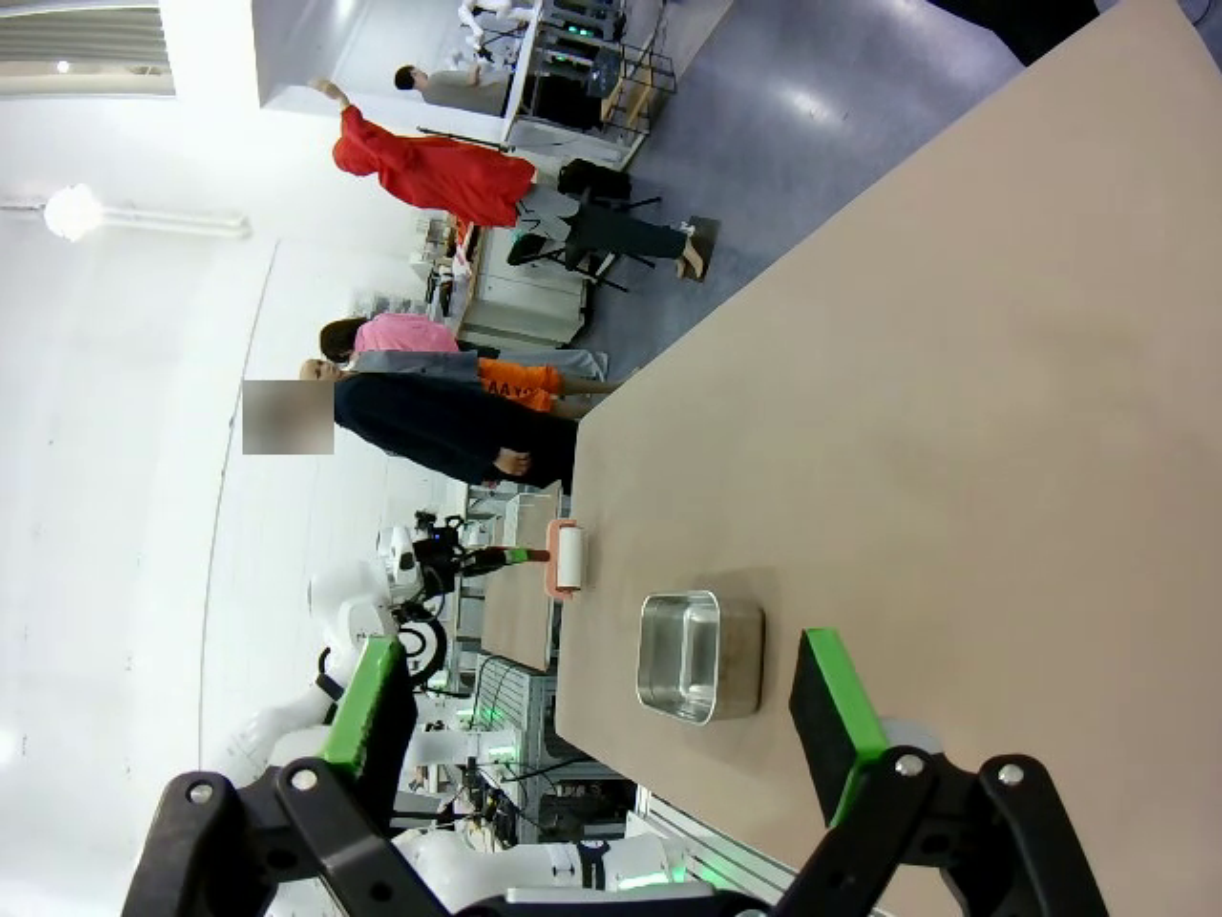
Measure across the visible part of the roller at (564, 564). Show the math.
True span: about 13.4 cm
Endpoints: (564, 520), (564, 598)
Span in pixels = 598 - 520 = 78 px
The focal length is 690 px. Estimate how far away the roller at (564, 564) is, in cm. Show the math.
Distance from the camera = focal length * true span / span in pixels = 690 * 13.4 / 78 = 118.5 cm
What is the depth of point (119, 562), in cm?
368.4
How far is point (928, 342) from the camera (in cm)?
48.3
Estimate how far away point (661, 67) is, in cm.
368.0
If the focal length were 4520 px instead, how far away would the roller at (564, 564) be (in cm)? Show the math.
Distance from the camera = focal length * true span / span in pixels = 4520 * 13.4 / 78 = 776.5 cm
